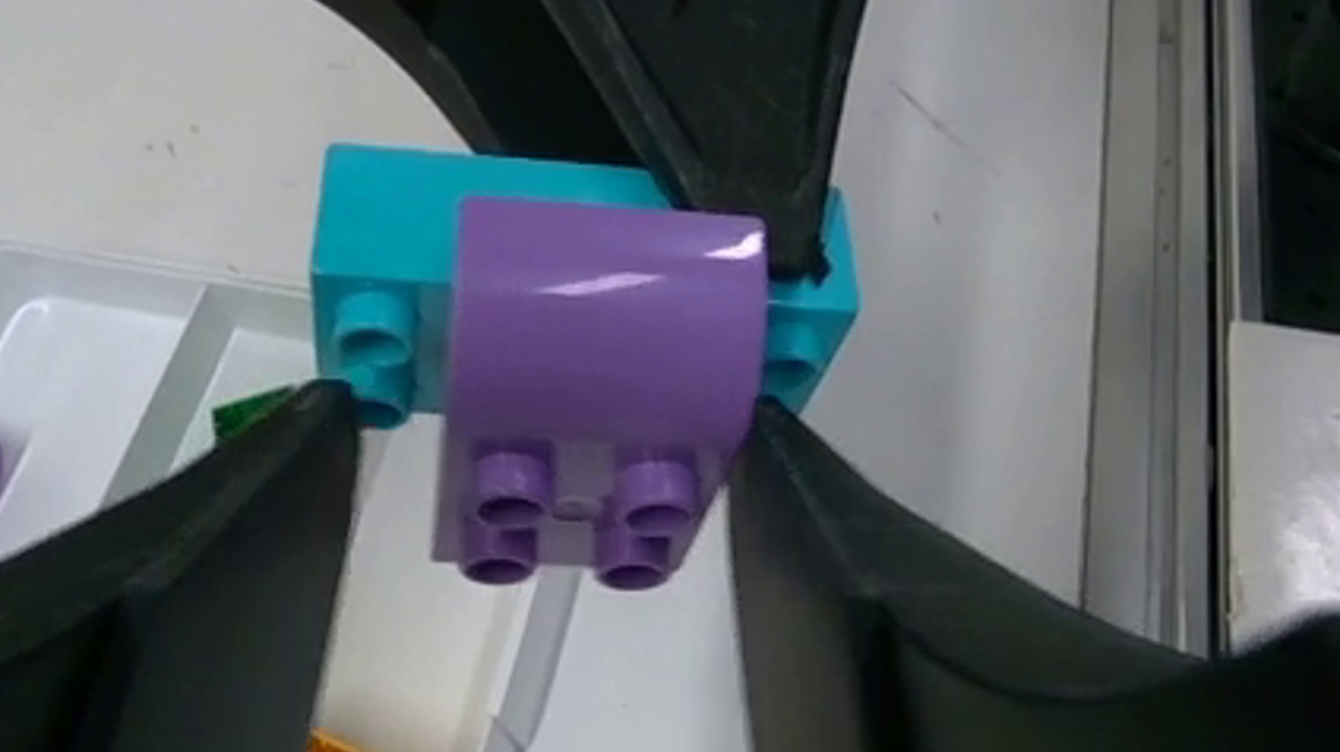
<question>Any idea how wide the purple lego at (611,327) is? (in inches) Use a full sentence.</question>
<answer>A gripper closing on the purple lego at (611,327) needs an opening of about 1.2 in.</answer>
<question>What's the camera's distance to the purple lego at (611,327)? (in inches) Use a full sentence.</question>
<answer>In this image, the depth of the purple lego at (611,327) is roughly 5.0 in.</answer>
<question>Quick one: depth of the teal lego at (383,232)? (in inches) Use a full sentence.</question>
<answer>The camera's distance to the teal lego at (383,232) comes out to 5.6 in.</answer>
